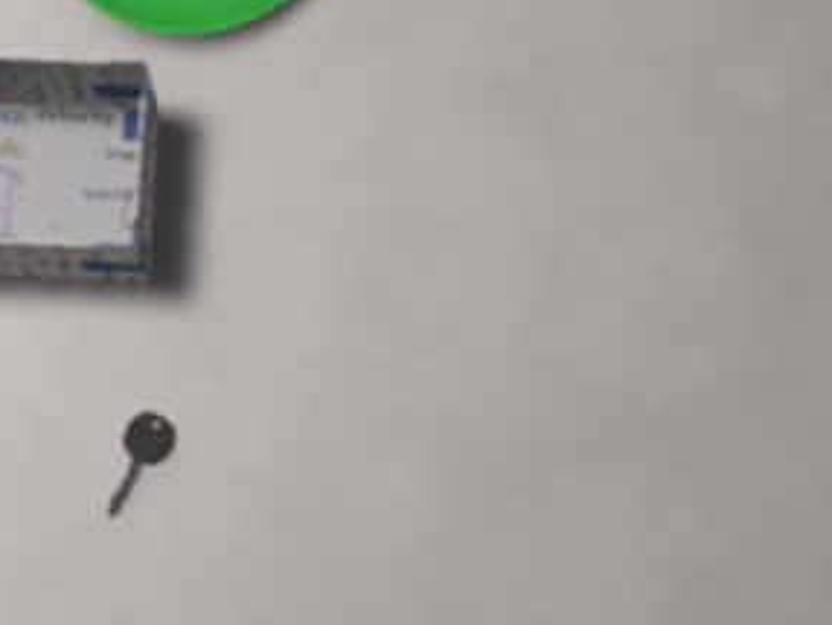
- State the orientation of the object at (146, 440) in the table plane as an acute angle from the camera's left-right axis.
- 64°
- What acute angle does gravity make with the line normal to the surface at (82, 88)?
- 90°
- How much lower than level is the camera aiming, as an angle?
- 78°
